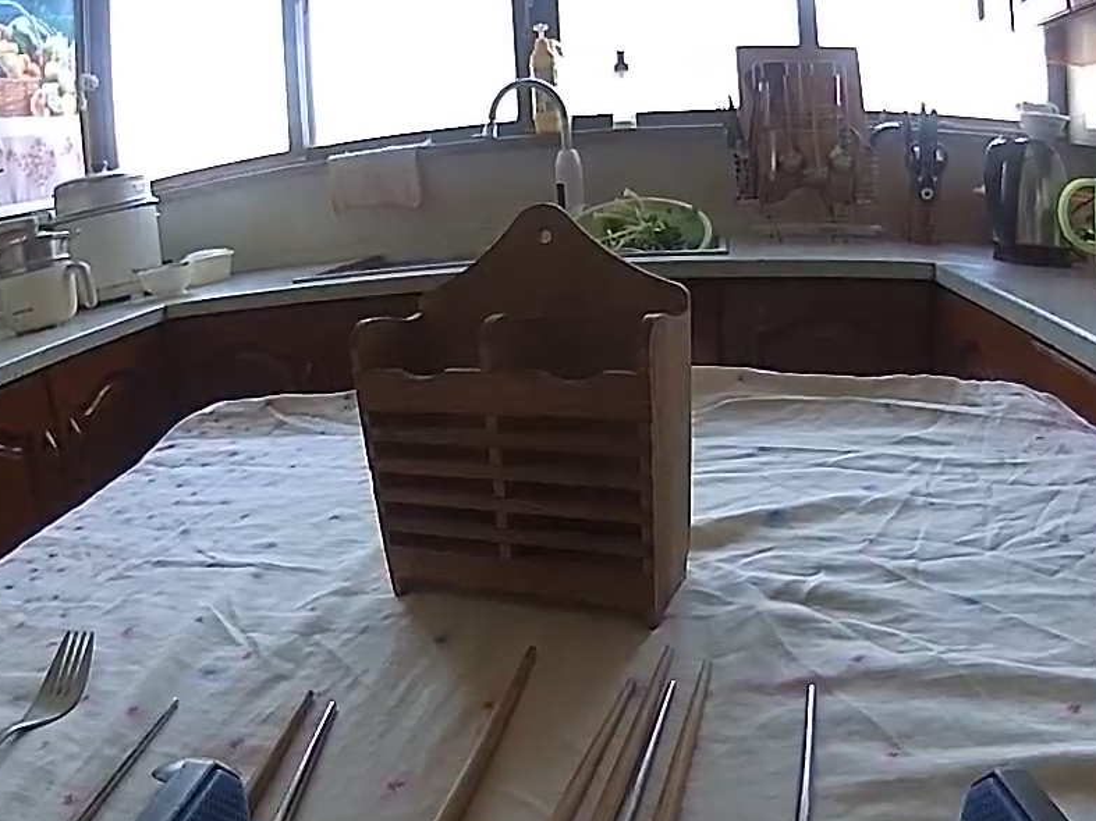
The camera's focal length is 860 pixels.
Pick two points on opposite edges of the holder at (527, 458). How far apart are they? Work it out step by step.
True size ≈ 19.3 cm
Edges: (521, 212), (521, 603)
Size in the image = 603 - 212 = 391 px
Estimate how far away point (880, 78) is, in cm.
181.0
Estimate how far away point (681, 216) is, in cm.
160.5
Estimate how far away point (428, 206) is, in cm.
189.9
